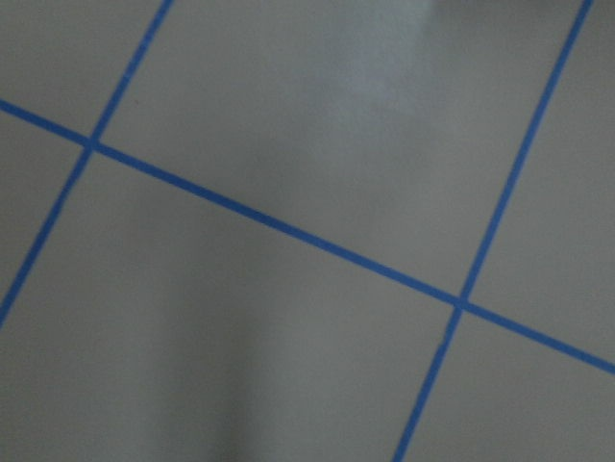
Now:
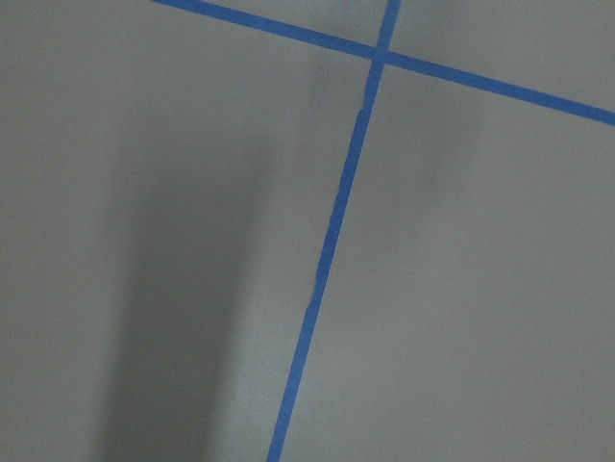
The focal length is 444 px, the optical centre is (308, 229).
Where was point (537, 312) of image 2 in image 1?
out of view
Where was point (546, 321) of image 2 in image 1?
out of view
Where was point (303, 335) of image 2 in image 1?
out of view
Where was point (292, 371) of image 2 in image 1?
out of view
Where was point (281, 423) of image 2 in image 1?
out of view
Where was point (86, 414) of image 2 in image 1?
out of view
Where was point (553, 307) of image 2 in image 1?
out of view
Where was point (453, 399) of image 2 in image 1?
out of view
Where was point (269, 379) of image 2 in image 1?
out of view
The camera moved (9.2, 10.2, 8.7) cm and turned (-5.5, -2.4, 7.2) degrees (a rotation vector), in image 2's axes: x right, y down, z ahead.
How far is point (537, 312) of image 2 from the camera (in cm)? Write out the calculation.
Match in image 1: out of view, so can't triangulate
Depth ≈ 35.5 cm
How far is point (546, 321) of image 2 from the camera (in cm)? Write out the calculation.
Match in image 1: out of view, so can't triangulate
Depth ≈ 35.5 cm
